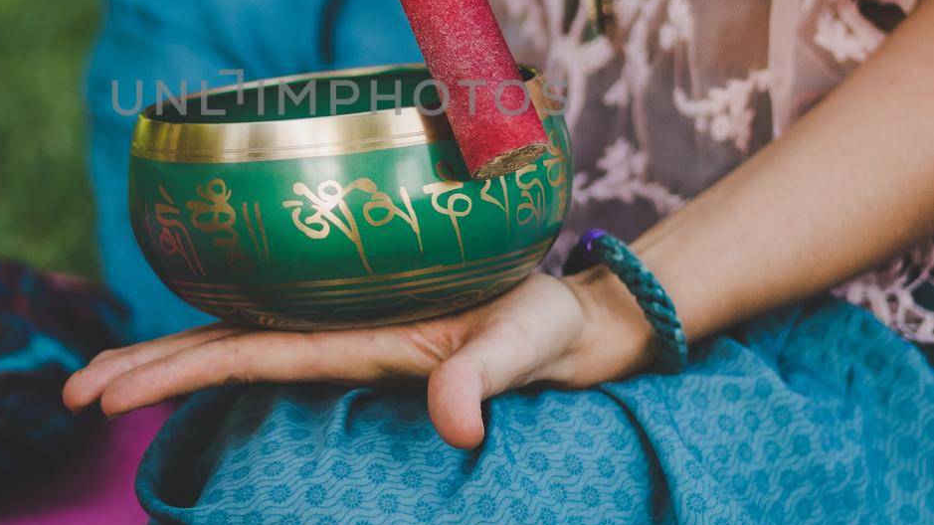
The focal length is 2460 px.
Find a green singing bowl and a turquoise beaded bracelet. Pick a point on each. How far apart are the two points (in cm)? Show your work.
Green singing bowl: pixel (336, 203), depth ≈ 77.1 cm
Turquoise beaded bracelet: pixel (639, 290), depth ≈ 82.8 cm
Gap across the image ≈ 10.7 cm
Depth gap = 82.8 − 77.1 = 5.7 cm
Total distance = √(gap across the image² + depth gap²) = √(10.7² + 5.7²) = 12.1 cm
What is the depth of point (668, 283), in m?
0.851
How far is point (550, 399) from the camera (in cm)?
82.9
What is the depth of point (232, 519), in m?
0.796
